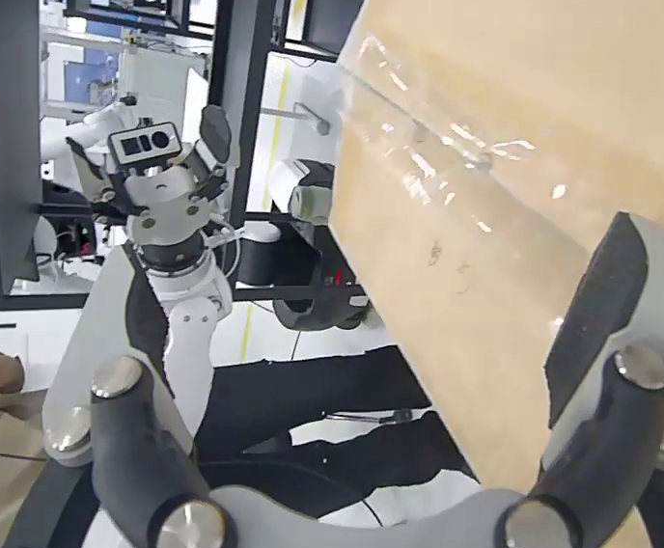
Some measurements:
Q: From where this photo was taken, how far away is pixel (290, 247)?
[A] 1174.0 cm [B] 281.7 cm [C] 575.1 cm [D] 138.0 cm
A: [D]
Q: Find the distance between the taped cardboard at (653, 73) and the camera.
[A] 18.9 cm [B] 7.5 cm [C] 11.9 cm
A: [C]
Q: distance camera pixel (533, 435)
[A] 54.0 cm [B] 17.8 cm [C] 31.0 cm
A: [B]
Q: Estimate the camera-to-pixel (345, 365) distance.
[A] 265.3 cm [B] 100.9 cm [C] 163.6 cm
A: [B]
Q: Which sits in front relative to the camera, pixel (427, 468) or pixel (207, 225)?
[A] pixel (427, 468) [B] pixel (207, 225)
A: [B]
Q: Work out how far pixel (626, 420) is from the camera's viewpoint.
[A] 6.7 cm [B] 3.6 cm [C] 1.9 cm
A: [A]
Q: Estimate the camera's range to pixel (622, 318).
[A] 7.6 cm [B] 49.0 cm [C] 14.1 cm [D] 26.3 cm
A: [A]
